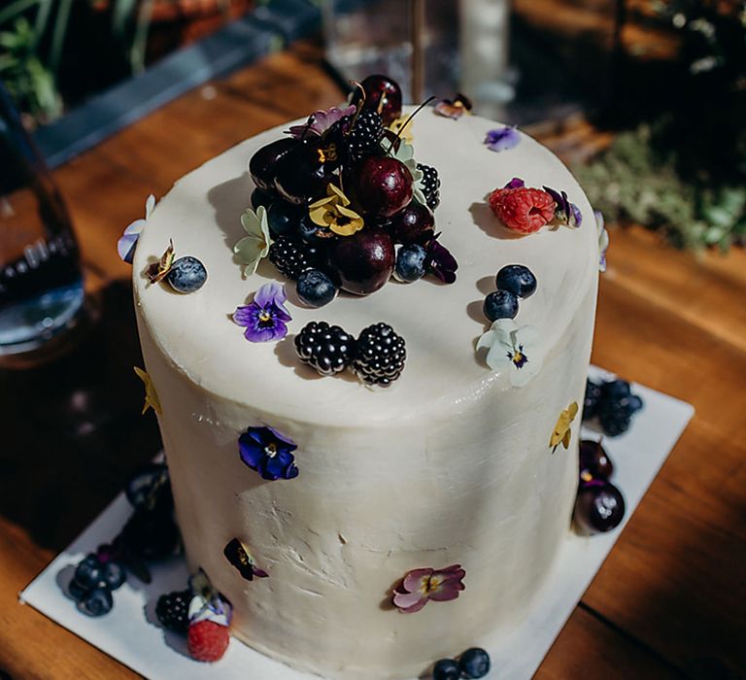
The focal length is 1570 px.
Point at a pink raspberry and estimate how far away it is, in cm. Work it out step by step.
Pixel: (523, 208)
Opposite edges: (488, 201), (554, 214)
Size in the image = sqrt((554 - 488)^2 + (214 - 201)^2) = 67 px
Real size ≈ 2.6 cm
Distance from the camera = focal length * real size / size in the image = 1570 * 2.6 / 67 = 60.9 cm
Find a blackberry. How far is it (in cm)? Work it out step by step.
Pixel: (324, 347)
Opposite edges: (296, 335), (352, 358)
Size in the image = sqrt((352 - 296)^2 + (358 - 335)^2) = 61 px
Real size ≈ 2.1 cm
Distance from the camera = focal length * real size / size in the image = 1570 * 2.1 / 61 = 54.0 cm
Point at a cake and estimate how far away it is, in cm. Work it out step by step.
Pixel: (378, 447)
Opposite edges: (323, 676), (444, 117)
Size in the image = sqrt((444 - 323)^2 + (676 - 117)^2) = 572 px
Real size ≈ 22.0 cm
Distance from the camera = focal length * real size / size in the image = 1570 * 22.0 / 572 = 60.4 cm
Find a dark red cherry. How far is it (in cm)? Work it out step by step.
Pixel: (363, 260)
Opposite edges: (343, 288), (385, 231)
Size in the image = sqrt((385 - 343)^2 + (288 - 231)^2) = 71 px
Real size ≈ 2.6 cm
Distance from the camera = focal length * real size / size in the image = 1570 * 2.6 / 71 = 57.5 cm
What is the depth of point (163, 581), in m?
0.702
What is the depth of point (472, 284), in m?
0.596
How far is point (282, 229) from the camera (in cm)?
59.9
